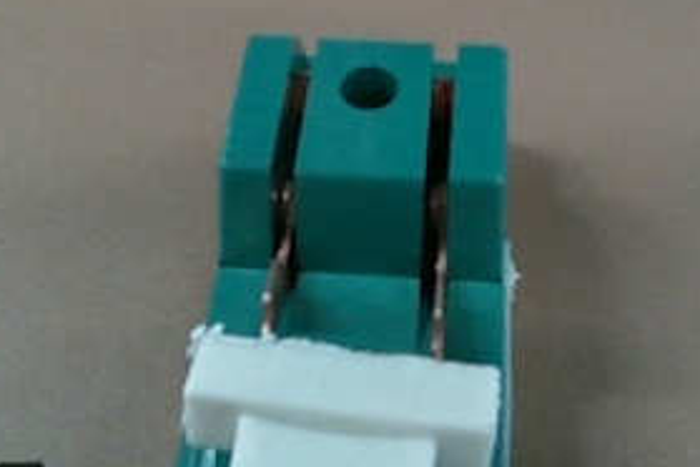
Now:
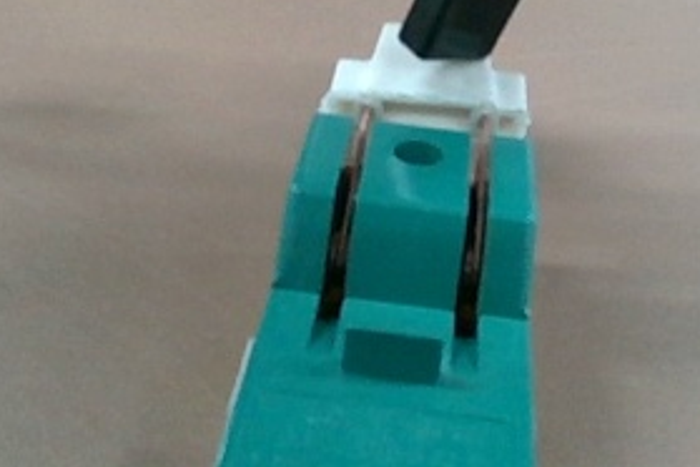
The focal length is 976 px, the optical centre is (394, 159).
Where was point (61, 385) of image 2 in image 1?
[35, 326]
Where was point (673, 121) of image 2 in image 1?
out of view
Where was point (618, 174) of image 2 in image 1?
out of view
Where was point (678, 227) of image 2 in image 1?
out of view
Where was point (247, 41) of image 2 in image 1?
out of view
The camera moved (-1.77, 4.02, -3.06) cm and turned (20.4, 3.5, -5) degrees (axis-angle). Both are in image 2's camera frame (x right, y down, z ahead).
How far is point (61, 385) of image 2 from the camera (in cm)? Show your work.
Match in image 1: (35, 326)
Lens distortion: small
Corrected for the turn = (35, 326) rotated by (-20.4, -3.5, 5) degrees = (-121, 693)
Shift in y = 693 − 385 = 308 px
Pixels from centre = 693 − 159 = 534 px
Depth = (focal length × move down − pixels from centre × move ahead) / shift = (976 × 4.02 − 534 × (-3.06)) / 308 = (3923.52 − (-1634.04)) / 308 = 5557.56 / 308 = 18.0 cm
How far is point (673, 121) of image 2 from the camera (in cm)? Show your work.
Match in image 1: out of view, so can't triangulate
Depth by eye ≈ 29.4 cm
